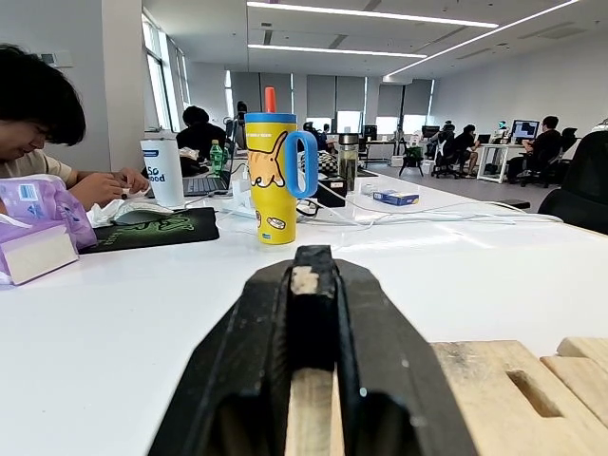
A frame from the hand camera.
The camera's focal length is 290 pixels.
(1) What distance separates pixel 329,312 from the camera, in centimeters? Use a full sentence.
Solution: Seen from the camera, pixel 329,312 lies at a depth of 7.3 cm.
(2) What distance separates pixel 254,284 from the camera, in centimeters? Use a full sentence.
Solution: Seen from the camera, pixel 254,284 lies at a depth of 7.4 cm.
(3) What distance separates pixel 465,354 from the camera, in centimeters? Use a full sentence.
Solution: Seen from the camera, pixel 465,354 lies at a depth of 18.5 cm.
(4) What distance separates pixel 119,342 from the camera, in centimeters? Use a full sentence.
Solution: Seen from the camera, pixel 119,342 lies at a depth of 23.7 cm.
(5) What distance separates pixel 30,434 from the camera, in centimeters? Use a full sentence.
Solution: Seen from the camera, pixel 30,434 lies at a depth of 16.3 cm.
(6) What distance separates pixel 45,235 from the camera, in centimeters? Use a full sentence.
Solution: Seen from the camera, pixel 45,235 lies at a depth of 37.2 cm.
